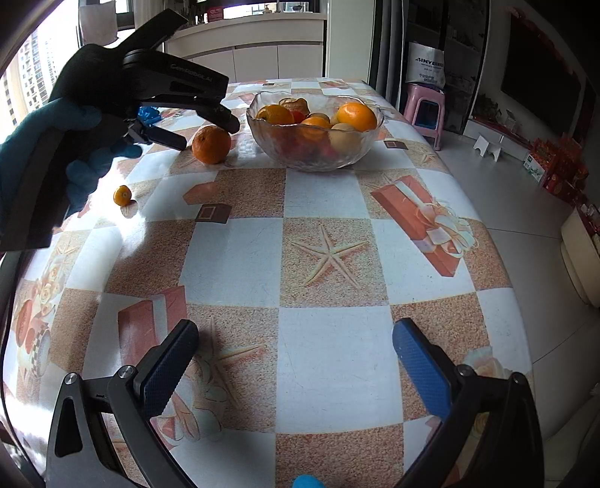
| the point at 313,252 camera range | 141mm |
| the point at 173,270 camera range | 134mm |
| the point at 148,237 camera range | 150mm |
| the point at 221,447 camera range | 77mm |
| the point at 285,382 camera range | 98mm |
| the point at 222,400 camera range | 91mm |
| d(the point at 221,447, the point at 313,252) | 121mm |
